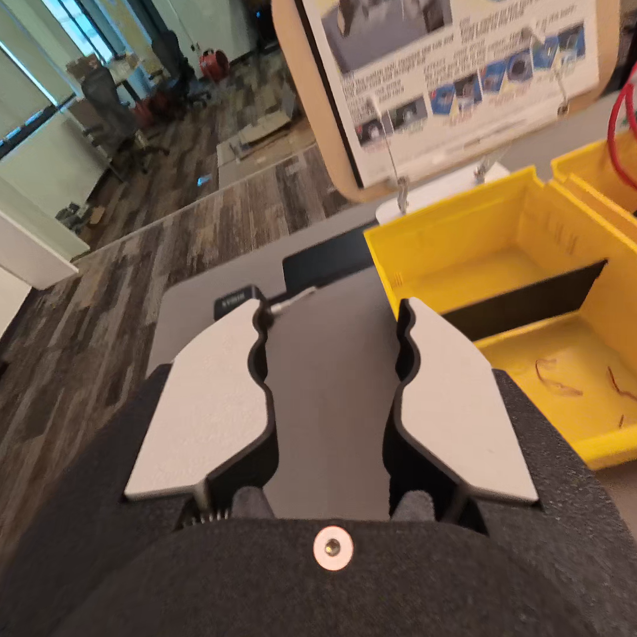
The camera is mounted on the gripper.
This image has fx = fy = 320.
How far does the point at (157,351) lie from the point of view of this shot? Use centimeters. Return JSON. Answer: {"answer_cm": 59.0}
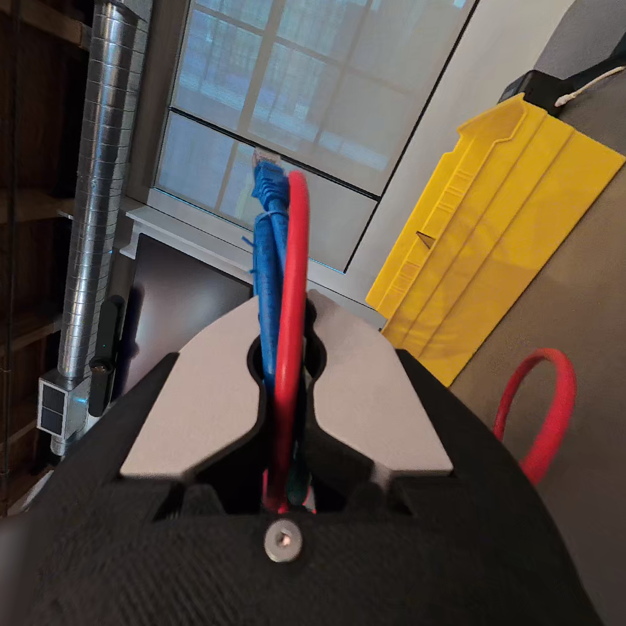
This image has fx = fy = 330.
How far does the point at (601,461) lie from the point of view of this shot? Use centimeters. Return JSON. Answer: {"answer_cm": 19.6}
